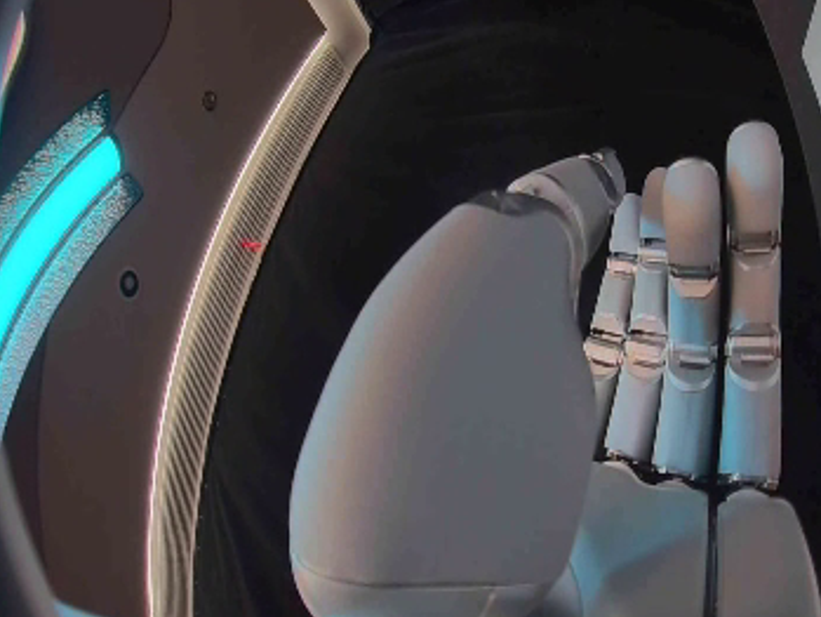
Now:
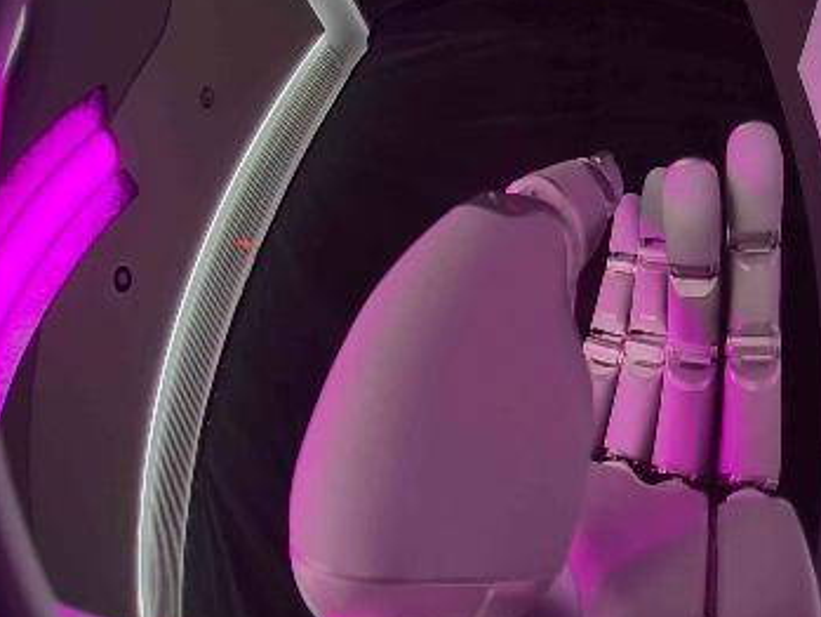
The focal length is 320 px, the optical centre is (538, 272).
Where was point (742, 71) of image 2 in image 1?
[745, 60]
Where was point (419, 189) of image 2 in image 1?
[423, 186]
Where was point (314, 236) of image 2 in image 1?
[318, 236]
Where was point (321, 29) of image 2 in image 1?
[322, 29]
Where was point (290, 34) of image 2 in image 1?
[292, 35]
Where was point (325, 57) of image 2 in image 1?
[328, 57]
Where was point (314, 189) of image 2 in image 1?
[317, 189]
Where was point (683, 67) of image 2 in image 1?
[685, 57]
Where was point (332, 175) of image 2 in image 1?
[336, 174]
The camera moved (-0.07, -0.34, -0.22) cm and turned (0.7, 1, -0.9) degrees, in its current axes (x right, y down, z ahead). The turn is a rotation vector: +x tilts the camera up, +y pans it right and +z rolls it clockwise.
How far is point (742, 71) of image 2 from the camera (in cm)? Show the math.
In image 1: (745, 60)
Lens distortion: too large to triangulate
Depth ≈ 70.5 cm
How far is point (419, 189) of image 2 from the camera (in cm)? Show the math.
In image 1: (423, 186)
Lens distortion: too large to triangulate
Depth ≈ 88.3 cm
